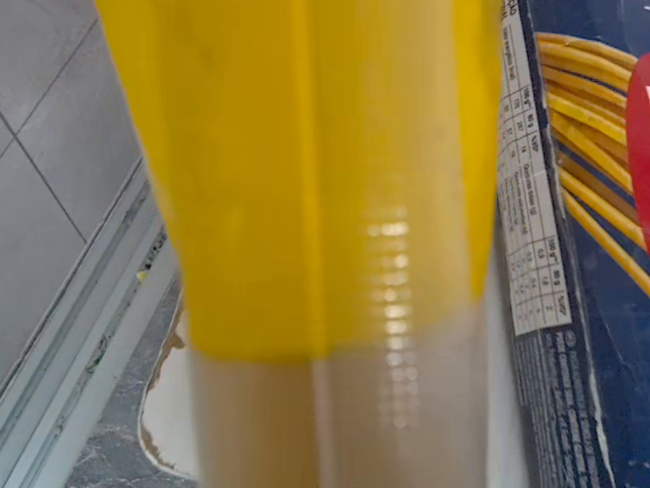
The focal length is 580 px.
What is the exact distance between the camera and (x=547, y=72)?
0.490ft

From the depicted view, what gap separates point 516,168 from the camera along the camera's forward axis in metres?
0.153

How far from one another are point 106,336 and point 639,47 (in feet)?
1.442

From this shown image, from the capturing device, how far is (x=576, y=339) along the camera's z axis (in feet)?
0.443

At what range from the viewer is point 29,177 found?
0.383m

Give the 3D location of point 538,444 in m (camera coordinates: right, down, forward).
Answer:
(0.054, 0.046, 0.147)

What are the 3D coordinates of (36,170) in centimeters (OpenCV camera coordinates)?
(-18.7, -4.7, 38.5)

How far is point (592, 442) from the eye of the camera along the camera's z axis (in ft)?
0.431

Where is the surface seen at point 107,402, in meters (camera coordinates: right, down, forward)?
(-0.165, 0.111, 0.462)

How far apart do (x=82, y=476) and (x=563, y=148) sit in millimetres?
428

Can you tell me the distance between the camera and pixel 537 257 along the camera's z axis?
0.477ft

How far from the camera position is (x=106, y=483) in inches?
17.78

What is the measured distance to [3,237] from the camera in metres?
0.386

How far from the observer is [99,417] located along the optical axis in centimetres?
46.0
